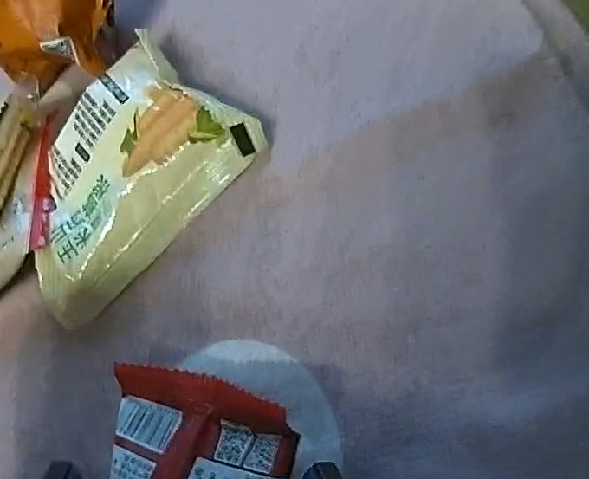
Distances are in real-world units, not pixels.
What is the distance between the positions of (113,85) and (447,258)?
11.9 centimetres

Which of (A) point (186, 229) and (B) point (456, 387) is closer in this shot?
(B) point (456, 387)

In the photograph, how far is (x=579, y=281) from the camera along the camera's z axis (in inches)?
4.15

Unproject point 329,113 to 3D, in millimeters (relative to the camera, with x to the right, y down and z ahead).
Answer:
(11, -36, 151)

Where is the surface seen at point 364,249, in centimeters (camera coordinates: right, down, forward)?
(1.7, 0.2, 13.2)

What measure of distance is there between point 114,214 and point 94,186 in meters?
0.017

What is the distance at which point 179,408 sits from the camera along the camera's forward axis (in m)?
0.127

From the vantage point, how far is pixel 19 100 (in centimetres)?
18.0

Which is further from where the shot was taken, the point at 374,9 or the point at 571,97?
the point at 374,9

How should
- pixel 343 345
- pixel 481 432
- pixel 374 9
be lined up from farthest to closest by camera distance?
pixel 374 9 > pixel 343 345 > pixel 481 432

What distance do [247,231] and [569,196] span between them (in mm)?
87

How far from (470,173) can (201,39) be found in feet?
0.374

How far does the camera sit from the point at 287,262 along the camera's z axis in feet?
0.464

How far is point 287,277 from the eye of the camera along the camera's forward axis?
0.458 ft

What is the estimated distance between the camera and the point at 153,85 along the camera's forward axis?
0.528 ft

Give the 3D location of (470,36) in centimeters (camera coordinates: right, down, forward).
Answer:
(5.1, -5.8, 13.7)

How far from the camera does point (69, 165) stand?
0.172m

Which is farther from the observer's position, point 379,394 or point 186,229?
point 186,229

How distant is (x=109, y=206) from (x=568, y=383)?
13.5cm

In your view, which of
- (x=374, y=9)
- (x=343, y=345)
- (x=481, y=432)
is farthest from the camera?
(x=374, y=9)

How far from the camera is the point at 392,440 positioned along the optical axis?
0.368ft

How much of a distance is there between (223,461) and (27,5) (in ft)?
0.593

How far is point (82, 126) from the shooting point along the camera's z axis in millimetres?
170
